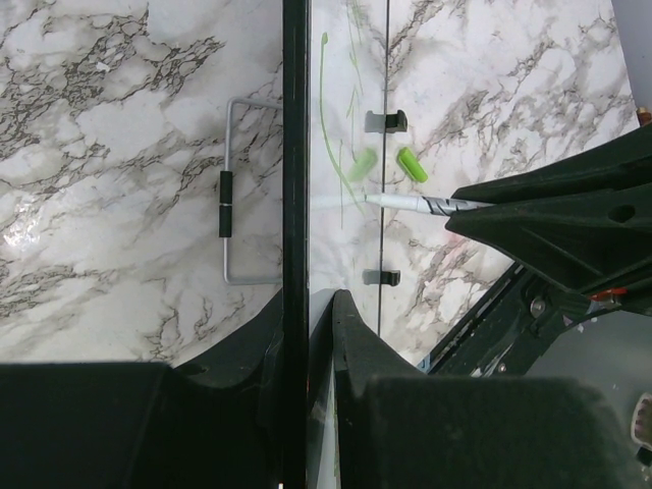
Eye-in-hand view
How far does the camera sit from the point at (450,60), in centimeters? 43.1 cm
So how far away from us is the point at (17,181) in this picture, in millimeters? 262 mm
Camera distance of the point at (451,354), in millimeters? 482 mm
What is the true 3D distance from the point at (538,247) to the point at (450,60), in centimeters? 29.9 cm
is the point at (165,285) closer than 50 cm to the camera yep
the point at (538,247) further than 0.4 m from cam nope
